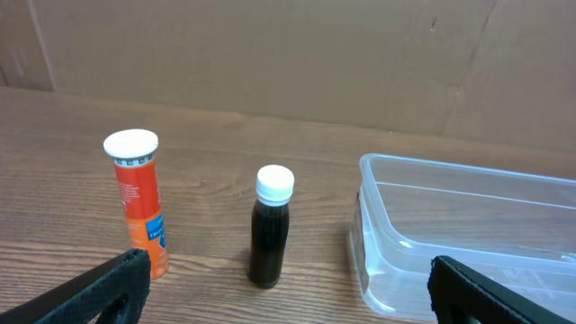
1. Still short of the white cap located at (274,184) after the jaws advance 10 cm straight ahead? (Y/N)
Y
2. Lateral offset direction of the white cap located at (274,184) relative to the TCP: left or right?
left
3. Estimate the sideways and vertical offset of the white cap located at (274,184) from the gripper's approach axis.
left: 1.0 cm, down: 4.0 cm
